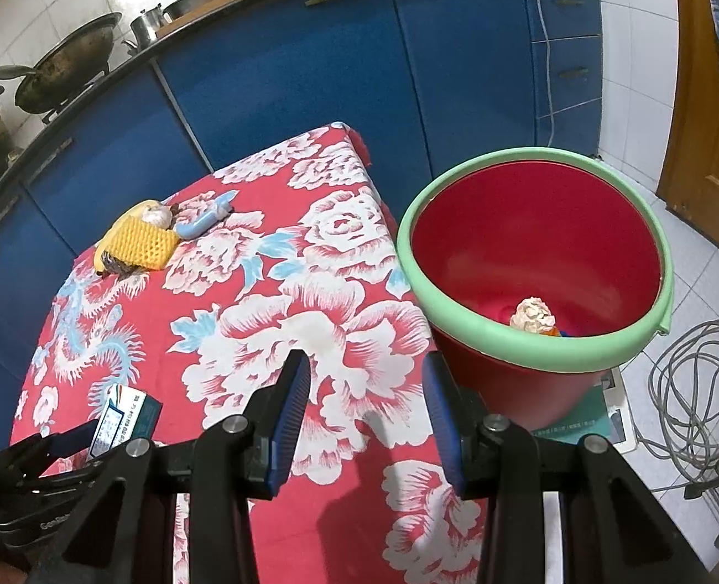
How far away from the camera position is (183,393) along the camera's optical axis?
22.1cm

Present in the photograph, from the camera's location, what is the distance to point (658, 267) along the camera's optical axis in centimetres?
19.8

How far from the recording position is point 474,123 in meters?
0.75

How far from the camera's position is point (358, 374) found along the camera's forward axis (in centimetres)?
19.6

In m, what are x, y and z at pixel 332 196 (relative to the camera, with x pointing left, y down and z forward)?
(0.027, -0.094, 0.324)

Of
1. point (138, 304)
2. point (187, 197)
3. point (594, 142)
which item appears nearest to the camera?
point (138, 304)

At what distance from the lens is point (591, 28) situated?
62.5 cm

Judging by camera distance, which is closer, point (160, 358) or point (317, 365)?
point (317, 365)

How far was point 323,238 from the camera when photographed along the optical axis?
0.28m

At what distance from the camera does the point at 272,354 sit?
0.22 metres

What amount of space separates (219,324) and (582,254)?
1.270 ft

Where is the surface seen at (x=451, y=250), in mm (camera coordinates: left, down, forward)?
(-105, -47, 377)

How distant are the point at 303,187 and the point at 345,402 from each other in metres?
0.25

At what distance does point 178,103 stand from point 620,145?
1.36 m

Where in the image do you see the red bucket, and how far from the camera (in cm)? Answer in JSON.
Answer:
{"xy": [532, 343], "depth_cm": 17.6}

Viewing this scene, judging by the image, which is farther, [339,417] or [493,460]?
[339,417]

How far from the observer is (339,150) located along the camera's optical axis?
15.24 inches

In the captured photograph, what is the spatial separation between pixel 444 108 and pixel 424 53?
14.6cm
